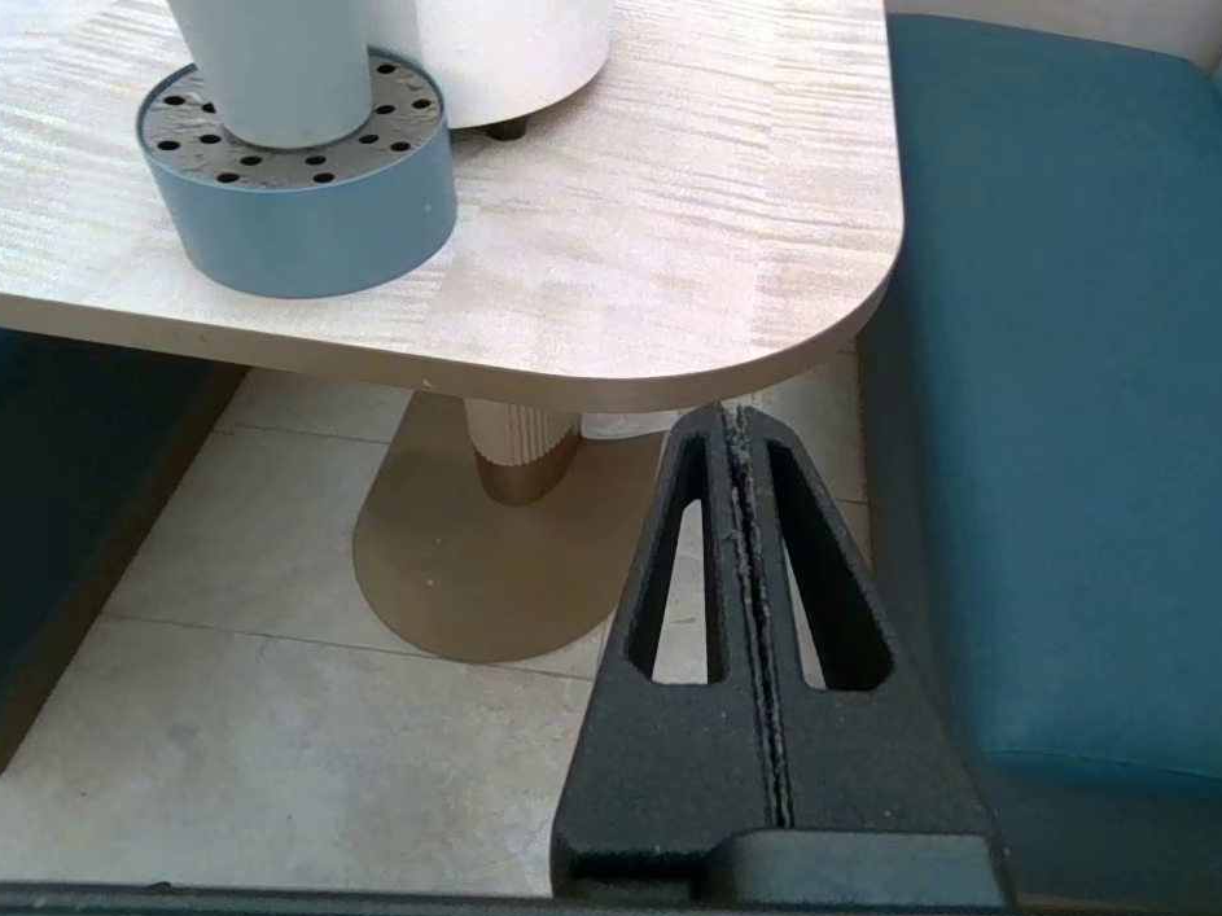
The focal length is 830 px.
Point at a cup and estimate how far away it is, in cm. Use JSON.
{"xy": [267, 65], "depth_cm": 30.1}
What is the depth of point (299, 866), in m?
0.87
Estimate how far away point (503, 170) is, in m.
0.41
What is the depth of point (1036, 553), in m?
0.64
